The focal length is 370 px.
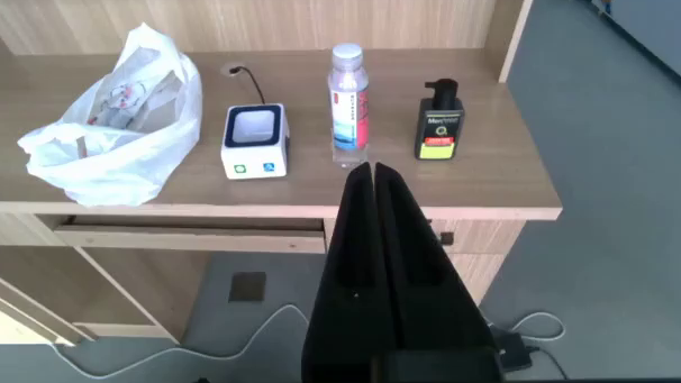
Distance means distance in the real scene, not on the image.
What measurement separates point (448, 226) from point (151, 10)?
71.1cm

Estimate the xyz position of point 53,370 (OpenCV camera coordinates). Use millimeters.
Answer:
(-764, 477, 943)

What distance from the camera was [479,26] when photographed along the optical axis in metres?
0.727

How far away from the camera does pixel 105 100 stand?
0.570m

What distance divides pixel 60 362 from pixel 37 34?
83.0 centimetres

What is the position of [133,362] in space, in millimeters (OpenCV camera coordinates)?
(-558, 459, 955)

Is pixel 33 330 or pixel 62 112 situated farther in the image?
pixel 33 330

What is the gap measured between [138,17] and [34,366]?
3.112ft

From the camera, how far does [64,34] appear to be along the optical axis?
77.2 cm

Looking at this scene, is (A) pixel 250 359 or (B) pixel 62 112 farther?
(A) pixel 250 359

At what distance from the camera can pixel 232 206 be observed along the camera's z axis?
49.6 centimetres

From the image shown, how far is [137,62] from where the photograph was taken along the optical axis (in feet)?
1.962

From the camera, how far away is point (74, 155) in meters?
0.488

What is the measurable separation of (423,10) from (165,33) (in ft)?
1.747

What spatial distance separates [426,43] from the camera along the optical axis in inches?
29.62

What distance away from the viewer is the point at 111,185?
494 mm

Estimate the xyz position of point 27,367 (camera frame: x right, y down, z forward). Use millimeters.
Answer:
(-837, 474, 948)

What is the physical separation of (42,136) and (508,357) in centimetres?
128.7

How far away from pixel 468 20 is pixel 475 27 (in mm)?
23

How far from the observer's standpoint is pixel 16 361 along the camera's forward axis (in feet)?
3.142
